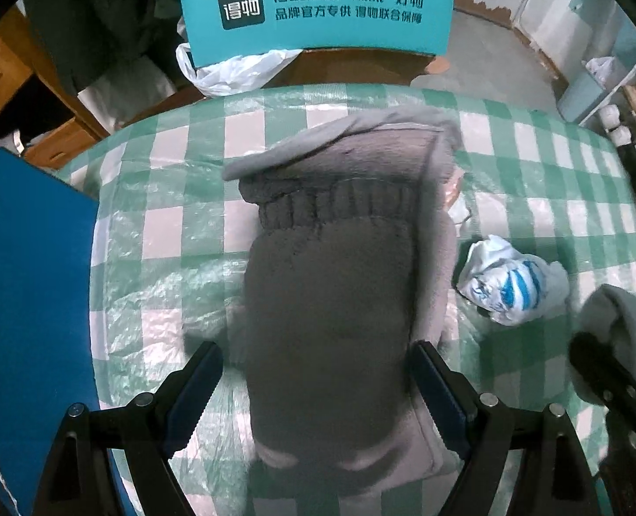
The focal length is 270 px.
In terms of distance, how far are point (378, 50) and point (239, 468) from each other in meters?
0.469

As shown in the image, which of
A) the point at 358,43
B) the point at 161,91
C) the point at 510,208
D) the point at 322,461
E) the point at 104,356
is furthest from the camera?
the point at 161,91

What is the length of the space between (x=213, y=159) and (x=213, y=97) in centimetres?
21.1

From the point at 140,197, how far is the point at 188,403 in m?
0.155

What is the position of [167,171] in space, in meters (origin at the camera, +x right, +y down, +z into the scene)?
(-0.108, -0.064, 0.165)

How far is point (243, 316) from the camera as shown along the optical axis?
0.507 feet

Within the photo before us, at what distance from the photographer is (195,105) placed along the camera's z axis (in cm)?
17.1

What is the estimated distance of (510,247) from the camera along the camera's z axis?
13.7cm

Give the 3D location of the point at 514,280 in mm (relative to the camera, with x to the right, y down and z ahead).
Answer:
(106, 11, 115)

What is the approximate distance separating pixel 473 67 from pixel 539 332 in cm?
101.3

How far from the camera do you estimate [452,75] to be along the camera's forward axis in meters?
0.660

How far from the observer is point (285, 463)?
0.302 ft

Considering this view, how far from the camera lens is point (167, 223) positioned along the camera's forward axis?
16.0 cm

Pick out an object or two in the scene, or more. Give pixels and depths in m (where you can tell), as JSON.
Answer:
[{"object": "folded grey-brown fleece garment", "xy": [339, 282]}, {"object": "crumpled blue-and-white plastic bag", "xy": [510, 282], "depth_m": 0.116}]

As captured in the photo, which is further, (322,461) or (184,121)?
(184,121)

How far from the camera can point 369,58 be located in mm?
299

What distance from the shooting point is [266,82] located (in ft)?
0.961

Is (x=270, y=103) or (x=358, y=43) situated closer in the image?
(x=270, y=103)
